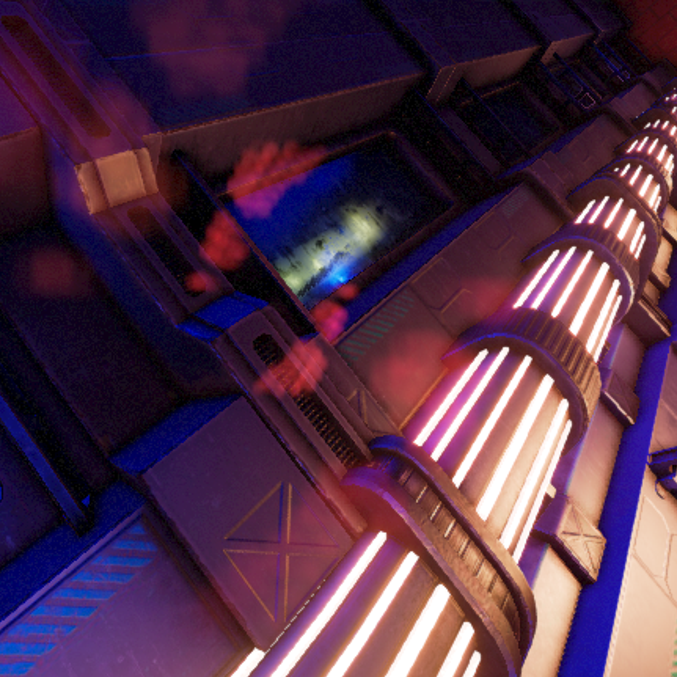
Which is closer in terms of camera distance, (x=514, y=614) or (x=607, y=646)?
(x=514, y=614)

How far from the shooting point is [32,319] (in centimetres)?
228

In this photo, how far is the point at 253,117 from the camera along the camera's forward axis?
11.9ft

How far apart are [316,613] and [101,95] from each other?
2.49m

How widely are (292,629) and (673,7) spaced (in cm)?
2090

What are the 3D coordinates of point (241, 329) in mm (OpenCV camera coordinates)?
(-443, -51, 2198)

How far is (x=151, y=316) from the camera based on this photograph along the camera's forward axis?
7.54ft

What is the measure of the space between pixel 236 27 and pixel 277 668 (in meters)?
4.36

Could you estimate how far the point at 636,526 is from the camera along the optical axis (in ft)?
13.1

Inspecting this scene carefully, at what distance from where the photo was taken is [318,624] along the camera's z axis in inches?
72.6

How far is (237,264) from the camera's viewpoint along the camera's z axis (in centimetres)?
357

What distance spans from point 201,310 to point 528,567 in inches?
112

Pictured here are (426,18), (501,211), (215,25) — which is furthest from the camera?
(426,18)

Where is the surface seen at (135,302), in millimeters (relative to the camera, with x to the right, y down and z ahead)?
(-988, -181, 2327)

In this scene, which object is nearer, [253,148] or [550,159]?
[253,148]

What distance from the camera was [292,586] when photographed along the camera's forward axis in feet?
6.43

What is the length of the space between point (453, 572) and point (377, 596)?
1.02 ft

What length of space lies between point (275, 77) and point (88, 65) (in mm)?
1683

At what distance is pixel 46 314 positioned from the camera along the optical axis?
232 centimetres

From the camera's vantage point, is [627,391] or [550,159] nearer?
[627,391]

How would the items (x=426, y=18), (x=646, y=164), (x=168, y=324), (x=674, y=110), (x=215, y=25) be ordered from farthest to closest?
(x=674, y=110) → (x=646, y=164) → (x=426, y=18) → (x=215, y=25) → (x=168, y=324)

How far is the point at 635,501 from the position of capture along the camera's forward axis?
4185mm

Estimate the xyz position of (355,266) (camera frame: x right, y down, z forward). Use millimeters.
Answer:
(132, -685, 4603)
